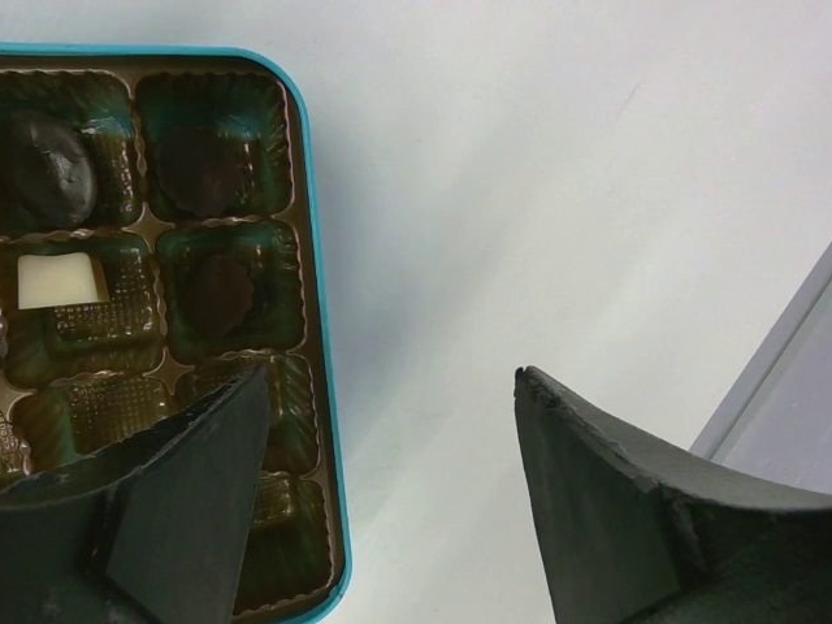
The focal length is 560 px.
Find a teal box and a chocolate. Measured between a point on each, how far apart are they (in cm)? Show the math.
Teal box: pixel (313, 260), depth ~ 16.8 cm
Chocolate: pixel (56, 280), depth ~ 16.5 cm
Difference across the image ~ 7.6 cm
Depth difference = 16.8 - 16.5 = 0.3 cm
Total distance = sqrt(difference across the image**2 + depth difference**2) = sqrt(7.6**2 + 0.3**2) = 7.6 cm
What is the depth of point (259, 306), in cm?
19.5
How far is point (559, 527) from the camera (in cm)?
10.7
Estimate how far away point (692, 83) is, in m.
0.287
